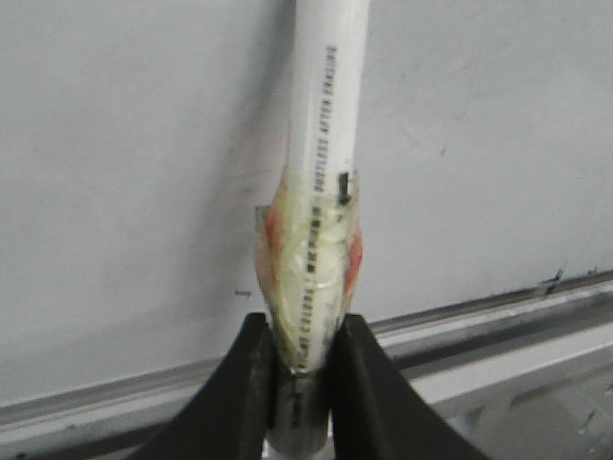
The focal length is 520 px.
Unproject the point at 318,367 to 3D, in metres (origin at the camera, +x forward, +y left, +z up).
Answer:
(0.106, -0.002, -0.028)

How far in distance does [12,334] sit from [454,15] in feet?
0.423

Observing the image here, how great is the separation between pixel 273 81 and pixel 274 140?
0.047 feet

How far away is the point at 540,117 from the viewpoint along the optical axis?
0.529 feet

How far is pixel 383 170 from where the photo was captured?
142 mm

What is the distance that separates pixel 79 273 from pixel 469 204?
11.5 cm

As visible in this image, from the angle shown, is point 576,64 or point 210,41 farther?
point 576,64

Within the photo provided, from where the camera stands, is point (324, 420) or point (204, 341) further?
point (204, 341)

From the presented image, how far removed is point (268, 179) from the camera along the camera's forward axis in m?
0.128

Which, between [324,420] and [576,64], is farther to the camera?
[576,64]

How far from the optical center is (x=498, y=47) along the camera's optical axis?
0.447 feet

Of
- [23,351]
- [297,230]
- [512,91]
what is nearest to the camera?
[297,230]

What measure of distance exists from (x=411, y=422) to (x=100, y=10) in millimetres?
86

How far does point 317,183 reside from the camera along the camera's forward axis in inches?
3.84

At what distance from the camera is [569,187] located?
0.188 m

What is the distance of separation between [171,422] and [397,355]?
135 mm

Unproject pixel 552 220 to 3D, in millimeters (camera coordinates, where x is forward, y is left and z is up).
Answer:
(194, -91, 4)

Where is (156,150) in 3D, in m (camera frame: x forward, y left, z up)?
(0.112, 0.032, 0.017)

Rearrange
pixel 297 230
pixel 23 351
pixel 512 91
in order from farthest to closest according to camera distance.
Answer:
pixel 512 91 > pixel 23 351 > pixel 297 230

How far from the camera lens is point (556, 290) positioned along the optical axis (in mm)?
230

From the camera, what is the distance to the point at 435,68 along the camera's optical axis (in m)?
0.130

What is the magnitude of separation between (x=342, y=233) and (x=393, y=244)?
6.5 centimetres

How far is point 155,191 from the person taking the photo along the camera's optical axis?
117mm
